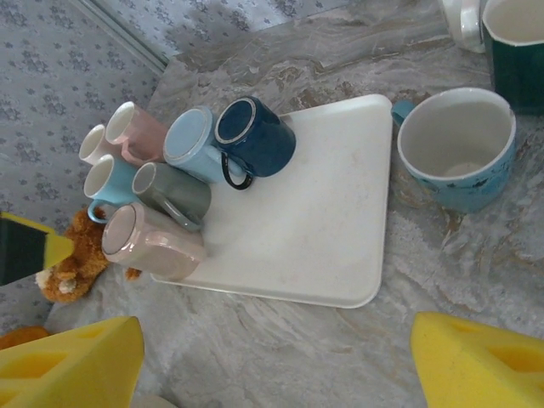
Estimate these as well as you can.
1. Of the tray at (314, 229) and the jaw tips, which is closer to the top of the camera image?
The tray at (314, 229) is nearer the top of the camera image than the jaw tips.
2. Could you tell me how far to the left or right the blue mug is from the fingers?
Something like 17.7 cm right.
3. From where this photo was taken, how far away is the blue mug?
It's roughly 32.1 cm from the lens.
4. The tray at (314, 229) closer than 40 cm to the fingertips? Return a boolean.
True
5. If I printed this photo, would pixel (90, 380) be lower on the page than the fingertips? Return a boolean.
True.
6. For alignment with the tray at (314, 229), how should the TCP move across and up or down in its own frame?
Move 5.1 cm right and 13.1 cm down.
